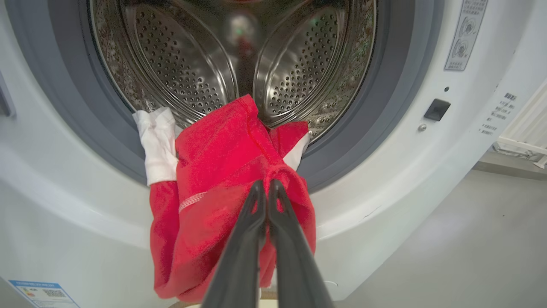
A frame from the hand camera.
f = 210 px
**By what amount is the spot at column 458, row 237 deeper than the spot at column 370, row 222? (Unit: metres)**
0.455

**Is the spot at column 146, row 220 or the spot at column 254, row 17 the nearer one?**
spot at column 146, row 220

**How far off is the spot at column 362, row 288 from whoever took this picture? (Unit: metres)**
0.522

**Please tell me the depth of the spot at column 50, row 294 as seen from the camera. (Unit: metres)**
0.320

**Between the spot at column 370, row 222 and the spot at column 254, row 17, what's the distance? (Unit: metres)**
0.461

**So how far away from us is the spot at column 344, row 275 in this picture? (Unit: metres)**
0.390

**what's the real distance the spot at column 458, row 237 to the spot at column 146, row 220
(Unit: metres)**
1.012

